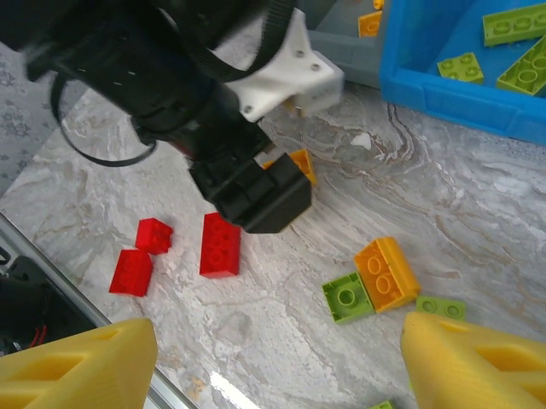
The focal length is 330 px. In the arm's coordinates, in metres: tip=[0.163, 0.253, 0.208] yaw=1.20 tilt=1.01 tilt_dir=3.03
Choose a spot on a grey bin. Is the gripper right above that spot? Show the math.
Grey bin: pixel (333, 20)
Spot straight below the gripper: (377, 366)
Error right in the image ≈ 0.015 m (measured in the arm's xy plane; from this camera angle, the point appears left of the landing spot)
Error up in the image ≈ 0.393 m
Image right, in the arm's axes = (cos(yaw), sin(yaw)) = (cos(1.20), sin(1.20)) = (0.362, 0.932)
Image up, in the arm's axes = (-sin(yaw), cos(yaw)) = (-0.932, 0.362)
Move = error right × image right + error up × image up = 0.015 × (0.362, 0.932) + 0.393 × (-0.932, 0.362) = (-0.361, 0.156) m
Target = tip + move = (0.163, 0.253) + (-0.361, 0.156) = (-0.198, 0.409) m
Distance to move = √((-0.361)² + 0.156²) = 0.393 m
Lined up (within 0.02 m)? 0.393 ≥ 0.02, so no
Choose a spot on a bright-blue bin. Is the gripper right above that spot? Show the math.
Bright-blue bin: pixel (429, 31)
Spot straight below the gripper: (377, 366)
Error right in the image ≈ 0.099 m
Error up in the image ≈ 0.264 m
Image right, in the arm's axes = (cos(yaw), sin(yaw)) = (cos(1.20), sin(1.20)) = (0.362, 0.932)
Image up, in the arm's axes = (-sin(yaw), cos(yaw)) = (-0.932, 0.362)
Move = error right × image right + error up × image up = 0.099 × (0.362, 0.932) + 0.264 × (-0.932, 0.362) = (-0.210, 0.188) m
Target = tip + move = (0.163, 0.253) + (-0.210, 0.188) = (-0.047, 0.441) m
Distance to move = √((-0.210)² + 0.188²) = 0.282 m
Lined up (within 0.02 m)? 0.282 ≥ 0.02, so no
